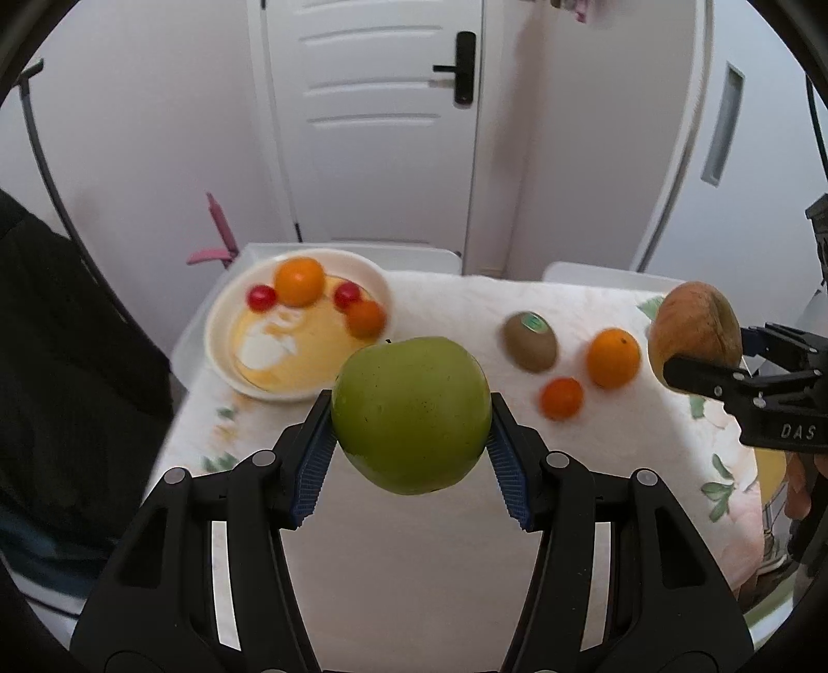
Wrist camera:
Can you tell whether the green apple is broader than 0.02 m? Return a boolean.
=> True
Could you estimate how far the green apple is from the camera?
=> The scene depth at the green apple is 0.085 m.
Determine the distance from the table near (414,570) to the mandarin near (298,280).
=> The Euclidean distance from the table to the mandarin measures 0.277 m.
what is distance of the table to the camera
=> Along the camera's viewing axis, the table is 0.168 m out.
